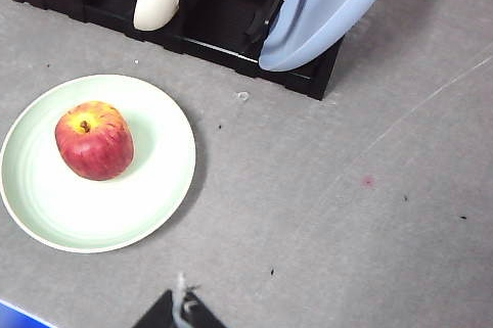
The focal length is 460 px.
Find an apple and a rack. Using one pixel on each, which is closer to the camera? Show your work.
Apple: pixel (93, 135), depth ≈ 41.8 cm
Rack: pixel (225, 15), depth ≈ 53.4 cm
Comparison: 41.8 < 53.4
Answer: apple
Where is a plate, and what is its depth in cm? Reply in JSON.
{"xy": [75, 214], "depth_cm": 46.3}
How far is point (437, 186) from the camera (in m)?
0.447
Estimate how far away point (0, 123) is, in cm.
51.3
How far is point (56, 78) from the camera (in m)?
0.530
